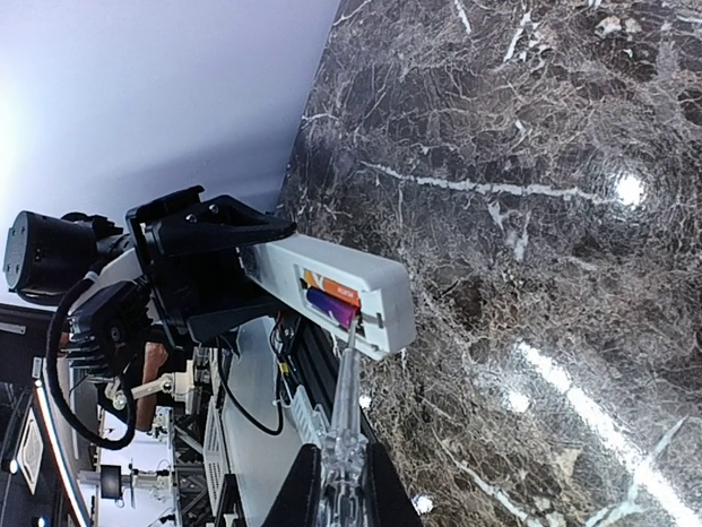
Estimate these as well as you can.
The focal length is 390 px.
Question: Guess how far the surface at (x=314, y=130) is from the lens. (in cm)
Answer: 52.8 centimetres.

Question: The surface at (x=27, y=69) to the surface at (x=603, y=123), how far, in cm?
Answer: 73.0 centimetres.

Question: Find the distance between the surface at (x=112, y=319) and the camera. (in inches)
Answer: 6.6 inches.

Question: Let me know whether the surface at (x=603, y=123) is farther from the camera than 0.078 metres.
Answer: Yes.

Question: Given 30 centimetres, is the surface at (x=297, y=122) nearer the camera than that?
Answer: No.

